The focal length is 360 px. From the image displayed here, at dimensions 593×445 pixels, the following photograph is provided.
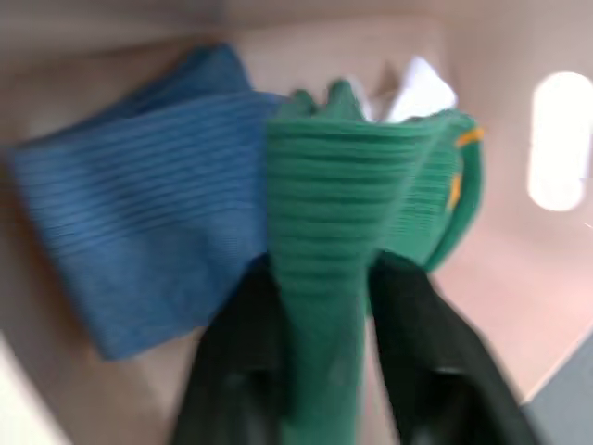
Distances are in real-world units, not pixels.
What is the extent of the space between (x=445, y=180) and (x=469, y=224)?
44 mm

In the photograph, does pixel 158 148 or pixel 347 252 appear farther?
pixel 158 148

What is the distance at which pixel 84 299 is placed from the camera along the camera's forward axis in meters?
0.113

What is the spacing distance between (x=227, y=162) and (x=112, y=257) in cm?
4.8

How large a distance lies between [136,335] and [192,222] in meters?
0.042

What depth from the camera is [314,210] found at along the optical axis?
6.5cm

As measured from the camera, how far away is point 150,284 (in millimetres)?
125

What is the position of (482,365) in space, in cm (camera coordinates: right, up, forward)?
(3.2, -2.5, 6.3)

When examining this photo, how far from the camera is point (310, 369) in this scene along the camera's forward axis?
74 millimetres

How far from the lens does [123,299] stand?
119 mm

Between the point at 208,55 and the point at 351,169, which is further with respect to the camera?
the point at 208,55

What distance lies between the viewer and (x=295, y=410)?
2.94 inches

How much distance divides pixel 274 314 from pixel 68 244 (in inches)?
3.03

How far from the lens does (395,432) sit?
68mm

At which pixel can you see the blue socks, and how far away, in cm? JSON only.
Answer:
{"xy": [130, 185], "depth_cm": 11.3}

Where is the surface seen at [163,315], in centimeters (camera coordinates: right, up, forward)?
(-4.6, -3.3, 12.7)

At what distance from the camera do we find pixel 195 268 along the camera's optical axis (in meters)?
0.131

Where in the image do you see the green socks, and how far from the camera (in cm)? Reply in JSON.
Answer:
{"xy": [357, 232], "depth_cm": 6.9}
